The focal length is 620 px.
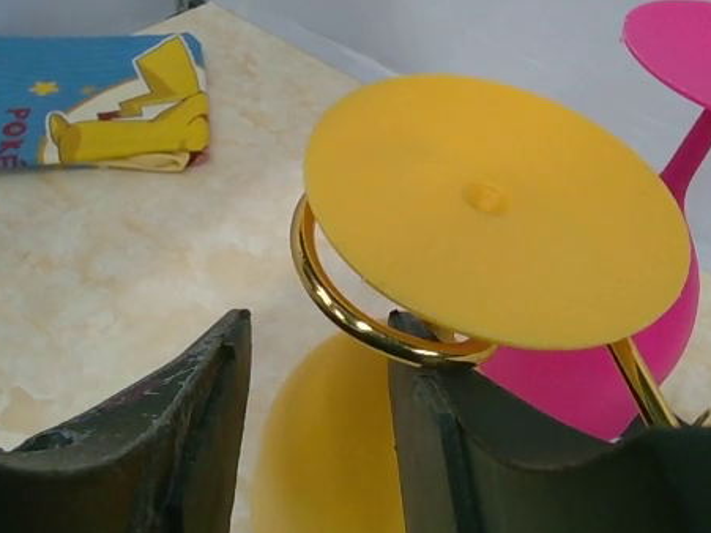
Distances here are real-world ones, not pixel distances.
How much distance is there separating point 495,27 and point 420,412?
553mm

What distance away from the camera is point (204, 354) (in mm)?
115

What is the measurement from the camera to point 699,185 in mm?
540

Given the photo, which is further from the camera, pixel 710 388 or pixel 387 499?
pixel 710 388

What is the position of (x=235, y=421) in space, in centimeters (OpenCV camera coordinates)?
(-2.4, 3.1, 12.3)

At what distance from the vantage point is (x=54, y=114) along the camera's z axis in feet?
1.805

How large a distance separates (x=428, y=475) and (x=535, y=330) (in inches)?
1.12

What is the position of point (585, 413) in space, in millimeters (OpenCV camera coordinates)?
(90, 58, 246)

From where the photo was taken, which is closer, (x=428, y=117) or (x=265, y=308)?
(x=428, y=117)

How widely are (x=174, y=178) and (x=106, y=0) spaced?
0.320 metres

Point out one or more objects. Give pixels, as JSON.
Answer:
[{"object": "orange wine glass", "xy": [494, 207]}, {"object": "gold ring", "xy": [352, 308]}]

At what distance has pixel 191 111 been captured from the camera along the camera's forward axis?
0.570 metres

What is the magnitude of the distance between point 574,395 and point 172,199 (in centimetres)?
38.3

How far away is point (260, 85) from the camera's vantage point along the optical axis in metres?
0.646

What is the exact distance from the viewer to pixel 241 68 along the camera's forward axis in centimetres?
66.3

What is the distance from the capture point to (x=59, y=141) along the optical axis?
1.730 ft

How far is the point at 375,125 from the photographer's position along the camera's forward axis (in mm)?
129
